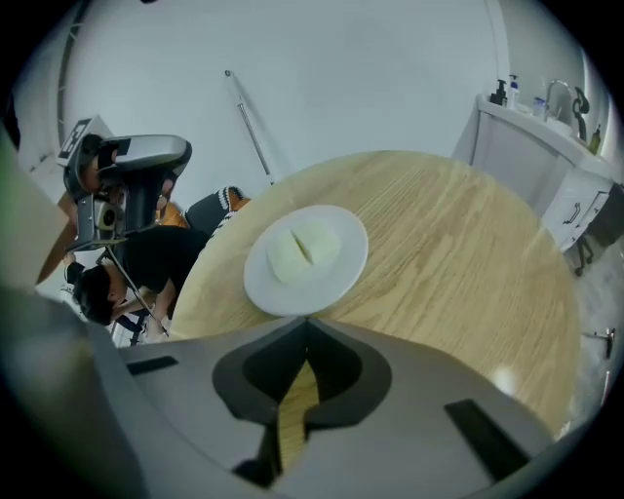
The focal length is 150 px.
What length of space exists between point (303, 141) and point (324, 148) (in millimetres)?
103

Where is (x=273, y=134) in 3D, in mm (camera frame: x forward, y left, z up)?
(607, 191, 549)

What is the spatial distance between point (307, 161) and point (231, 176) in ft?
1.642

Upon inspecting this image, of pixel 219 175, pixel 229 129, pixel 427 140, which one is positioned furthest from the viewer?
pixel 219 175

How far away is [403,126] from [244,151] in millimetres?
791

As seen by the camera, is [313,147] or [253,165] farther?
[253,165]

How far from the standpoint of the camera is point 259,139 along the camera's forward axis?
63.3cm

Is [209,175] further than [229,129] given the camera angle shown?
Yes

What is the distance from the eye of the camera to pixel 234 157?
71.6cm

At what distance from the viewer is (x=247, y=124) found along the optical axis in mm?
562

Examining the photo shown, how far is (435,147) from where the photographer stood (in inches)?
18.28

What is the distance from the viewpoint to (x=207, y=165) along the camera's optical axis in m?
0.762

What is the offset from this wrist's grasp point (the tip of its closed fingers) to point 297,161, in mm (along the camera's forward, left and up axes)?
(573, 67, 485)

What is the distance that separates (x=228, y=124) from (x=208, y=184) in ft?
1.479

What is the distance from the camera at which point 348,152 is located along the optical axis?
60.2 centimetres

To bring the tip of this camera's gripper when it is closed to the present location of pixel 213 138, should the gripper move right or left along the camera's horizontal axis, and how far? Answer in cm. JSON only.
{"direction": "left", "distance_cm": 57.2}

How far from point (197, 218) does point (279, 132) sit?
3.054 ft

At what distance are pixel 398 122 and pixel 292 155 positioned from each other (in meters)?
0.511

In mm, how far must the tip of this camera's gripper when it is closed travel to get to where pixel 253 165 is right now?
874

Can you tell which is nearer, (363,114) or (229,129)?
(363,114)

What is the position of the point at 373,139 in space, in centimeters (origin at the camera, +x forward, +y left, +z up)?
(53.4, -26.9, 47.0)

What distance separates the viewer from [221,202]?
0.895 metres

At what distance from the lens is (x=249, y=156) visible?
0.702 m

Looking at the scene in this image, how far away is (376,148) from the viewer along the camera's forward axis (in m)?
0.558

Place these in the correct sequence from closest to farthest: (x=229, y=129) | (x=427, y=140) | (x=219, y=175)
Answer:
(x=427, y=140) → (x=229, y=129) → (x=219, y=175)

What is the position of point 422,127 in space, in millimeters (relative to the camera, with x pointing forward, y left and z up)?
(431, -466, 507)
